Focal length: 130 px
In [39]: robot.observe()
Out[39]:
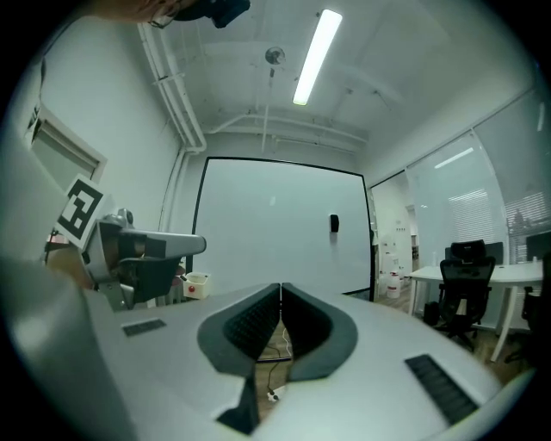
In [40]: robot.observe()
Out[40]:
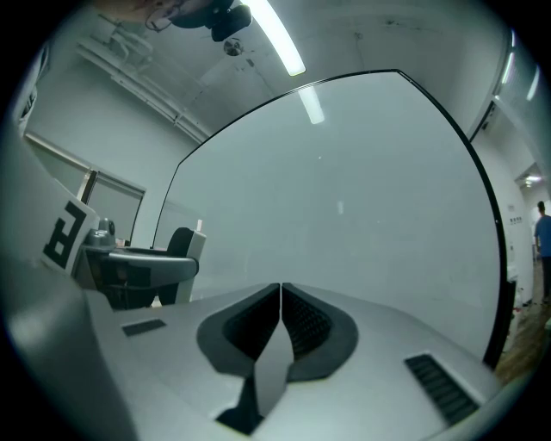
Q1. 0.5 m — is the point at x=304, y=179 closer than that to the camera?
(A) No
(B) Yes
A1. B

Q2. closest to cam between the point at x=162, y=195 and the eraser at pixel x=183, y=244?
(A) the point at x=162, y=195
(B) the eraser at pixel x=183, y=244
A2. B

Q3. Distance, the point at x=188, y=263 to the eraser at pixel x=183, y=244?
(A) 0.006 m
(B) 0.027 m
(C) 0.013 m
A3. B

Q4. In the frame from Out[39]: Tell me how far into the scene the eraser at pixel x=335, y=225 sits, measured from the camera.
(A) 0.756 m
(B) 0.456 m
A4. A

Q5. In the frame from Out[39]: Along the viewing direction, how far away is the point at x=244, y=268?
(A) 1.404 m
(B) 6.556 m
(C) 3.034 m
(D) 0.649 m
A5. D

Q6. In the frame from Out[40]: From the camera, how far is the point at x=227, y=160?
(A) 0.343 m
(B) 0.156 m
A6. A

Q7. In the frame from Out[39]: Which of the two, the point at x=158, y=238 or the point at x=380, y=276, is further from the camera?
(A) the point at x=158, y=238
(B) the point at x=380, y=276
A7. B

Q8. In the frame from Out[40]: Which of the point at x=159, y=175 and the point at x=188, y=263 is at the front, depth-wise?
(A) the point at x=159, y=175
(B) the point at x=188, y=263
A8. B

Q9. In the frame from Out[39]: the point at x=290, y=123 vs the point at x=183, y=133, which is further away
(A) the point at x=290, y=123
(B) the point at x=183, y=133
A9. A

